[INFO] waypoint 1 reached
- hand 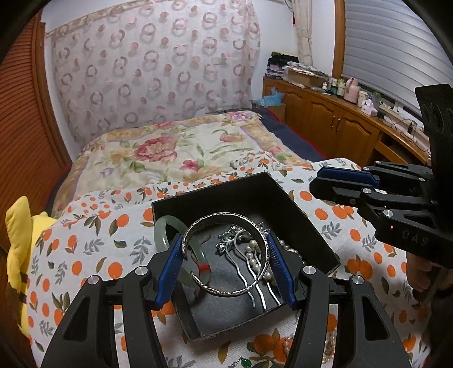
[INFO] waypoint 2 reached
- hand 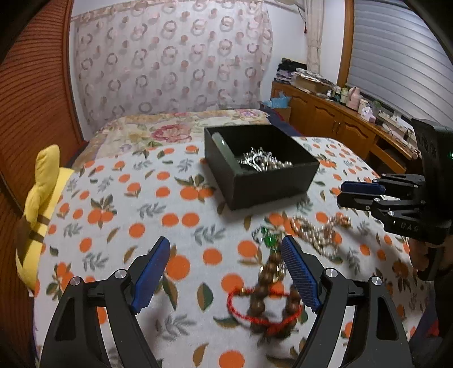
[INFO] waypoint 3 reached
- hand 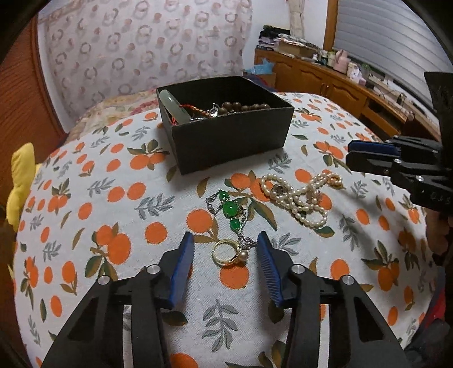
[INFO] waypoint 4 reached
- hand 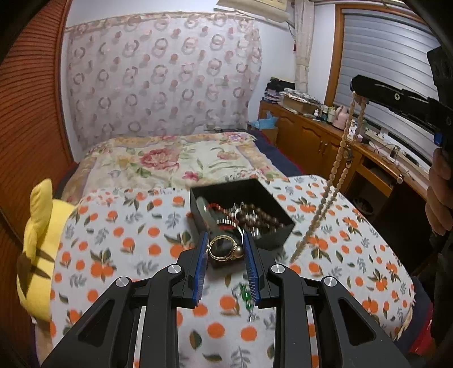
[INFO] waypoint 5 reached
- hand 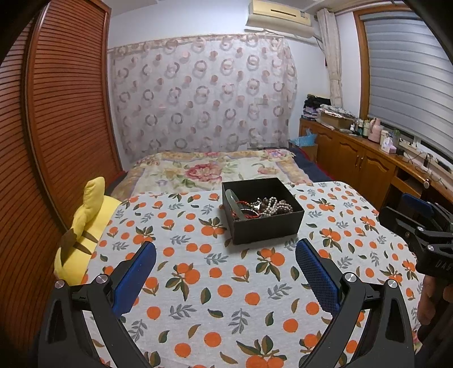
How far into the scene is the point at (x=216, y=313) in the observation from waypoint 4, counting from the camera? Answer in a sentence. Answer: The depth of the point at (x=216, y=313) in the observation from waypoint 4 is 7.1 inches.
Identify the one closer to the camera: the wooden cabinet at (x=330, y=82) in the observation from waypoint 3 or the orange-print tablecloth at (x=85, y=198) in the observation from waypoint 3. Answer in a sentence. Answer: The wooden cabinet at (x=330, y=82) in the observation from waypoint 3 and the orange-print tablecloth at (x=85, y=198) in the observation from waypoint 3 differ in depth, and the closer of them is the orange-print tablecloth.
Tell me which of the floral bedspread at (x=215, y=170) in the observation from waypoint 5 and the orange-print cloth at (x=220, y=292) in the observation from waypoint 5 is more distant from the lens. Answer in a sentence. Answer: Out of the floral bedspread at (x=215, y=170) in the observation from waypoint 5 and the orange-print cloth at (x=220, y=292) in the observation from waypoint 5, the one further from the camera is the floral bedspread.
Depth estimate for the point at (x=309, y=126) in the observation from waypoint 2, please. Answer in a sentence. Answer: The scene depth at the point at (x=309, y=126) in the observation from waypoint 2 is 60.5 inches.
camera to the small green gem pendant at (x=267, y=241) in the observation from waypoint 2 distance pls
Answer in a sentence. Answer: Along the camera's viewing axis, the small green gem pendant at (x=267, y=241) in the observation from waypoint 2 is 7.2 inches out.
